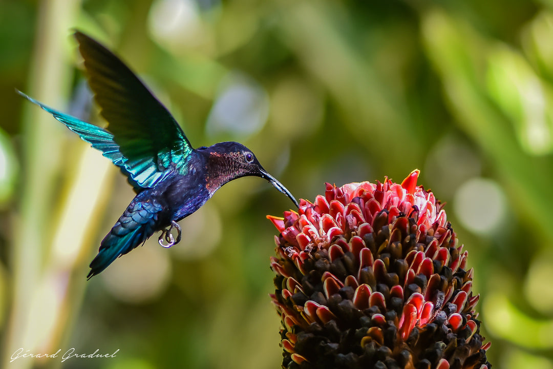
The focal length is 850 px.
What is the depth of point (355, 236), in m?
0.32
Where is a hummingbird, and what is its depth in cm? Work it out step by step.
Pixel: (150, 157)
Edge pixels: (75, 33), (189, 212)
Span in the image = sqrt((189 - 75)^2 + (212 - 33)^2) = 212 px
True span ≈ 8.7 cm
Depth = focal length * true span / span in the image = 850 * 8.7 / 212 = 34.9 cm
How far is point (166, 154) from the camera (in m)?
0.36
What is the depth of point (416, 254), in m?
0.31
